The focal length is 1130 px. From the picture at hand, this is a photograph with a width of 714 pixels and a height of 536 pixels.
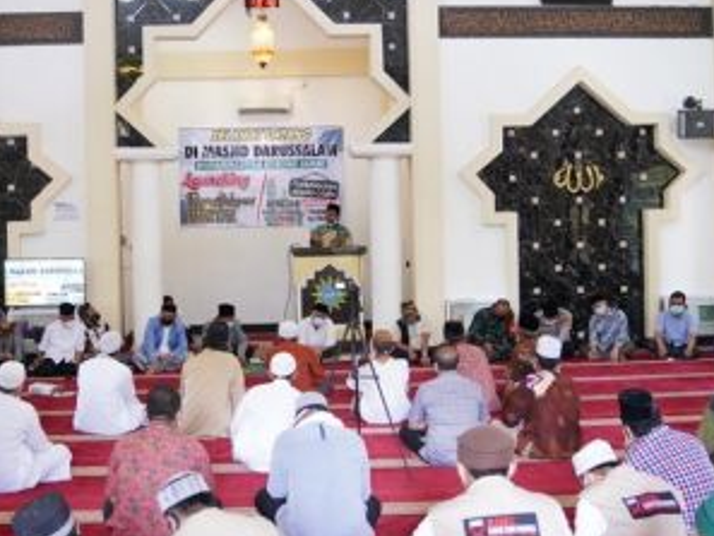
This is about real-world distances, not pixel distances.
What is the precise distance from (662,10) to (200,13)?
12.8 feet

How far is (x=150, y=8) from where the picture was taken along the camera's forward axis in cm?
944

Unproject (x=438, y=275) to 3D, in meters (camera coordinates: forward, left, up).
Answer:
(9.57, -0.69, -0.06)

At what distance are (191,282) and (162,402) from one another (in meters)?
8.36

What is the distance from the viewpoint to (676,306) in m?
9.41

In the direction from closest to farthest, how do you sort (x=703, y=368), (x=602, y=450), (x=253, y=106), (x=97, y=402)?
(x=602, y=450) → (x=97, y=402) → (x=703, y=368) → (x=253, y=106)

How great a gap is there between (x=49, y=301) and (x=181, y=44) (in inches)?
145

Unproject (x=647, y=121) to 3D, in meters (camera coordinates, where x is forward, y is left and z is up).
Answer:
(9.81, -2.48, 1.24)

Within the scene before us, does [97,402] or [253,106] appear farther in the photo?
[253,106]

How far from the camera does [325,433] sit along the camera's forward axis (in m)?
3.50

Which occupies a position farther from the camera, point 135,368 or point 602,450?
point 135,368

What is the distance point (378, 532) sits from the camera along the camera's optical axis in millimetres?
3933

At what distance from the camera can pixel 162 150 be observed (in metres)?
9.35

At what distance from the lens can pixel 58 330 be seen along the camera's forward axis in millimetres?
8678

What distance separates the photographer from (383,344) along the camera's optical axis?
5917 mm

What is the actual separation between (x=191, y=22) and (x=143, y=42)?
1.41ft

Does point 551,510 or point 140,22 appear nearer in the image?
point 551,510

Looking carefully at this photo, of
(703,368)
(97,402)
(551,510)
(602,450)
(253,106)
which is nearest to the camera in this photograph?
(551,510)

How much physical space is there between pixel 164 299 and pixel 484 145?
2995mm

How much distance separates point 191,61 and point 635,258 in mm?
5077

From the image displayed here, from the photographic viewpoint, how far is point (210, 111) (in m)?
12.0

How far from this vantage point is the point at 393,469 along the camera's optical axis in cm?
502

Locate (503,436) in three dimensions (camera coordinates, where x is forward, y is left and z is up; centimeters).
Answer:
(261, -34, -39)
